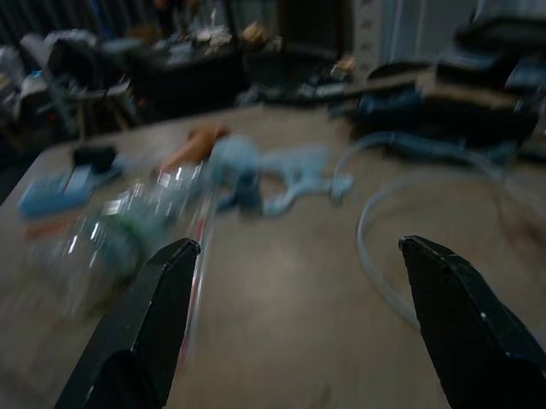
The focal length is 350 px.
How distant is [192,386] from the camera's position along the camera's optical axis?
222mm

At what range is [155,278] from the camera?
0.268ft

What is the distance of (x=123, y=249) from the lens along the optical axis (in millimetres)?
277

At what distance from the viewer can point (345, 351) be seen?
227mm

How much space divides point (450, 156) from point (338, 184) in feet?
0.439

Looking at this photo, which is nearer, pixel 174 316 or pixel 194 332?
pixel 174 316

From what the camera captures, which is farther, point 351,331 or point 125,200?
point 125,200

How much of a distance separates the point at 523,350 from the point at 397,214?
0.280 m

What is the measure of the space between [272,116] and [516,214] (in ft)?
1.258

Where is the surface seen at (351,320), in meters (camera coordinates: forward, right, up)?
(0.246, 0.053, -0.083)

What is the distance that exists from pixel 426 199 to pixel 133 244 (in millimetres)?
275

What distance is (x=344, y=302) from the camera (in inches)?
10.21

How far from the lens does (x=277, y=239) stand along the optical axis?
327 mm

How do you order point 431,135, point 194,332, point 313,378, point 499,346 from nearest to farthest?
1. point 499,346
2. point 313,378
3. point 194,332
4. point 431,135

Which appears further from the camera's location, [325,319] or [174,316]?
[325,319]

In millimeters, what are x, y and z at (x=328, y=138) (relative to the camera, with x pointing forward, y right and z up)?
(486, 72, 90)

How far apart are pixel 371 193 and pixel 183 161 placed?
0.750 feet

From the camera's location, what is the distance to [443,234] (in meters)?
0.304

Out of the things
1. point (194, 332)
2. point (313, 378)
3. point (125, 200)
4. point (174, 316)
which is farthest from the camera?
point (125, 200)

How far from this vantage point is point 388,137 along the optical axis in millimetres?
433

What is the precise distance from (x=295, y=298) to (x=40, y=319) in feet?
0.697

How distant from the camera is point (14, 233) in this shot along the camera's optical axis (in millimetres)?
399

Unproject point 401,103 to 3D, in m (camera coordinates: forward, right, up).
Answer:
(0.451, 0.160, 0.129)
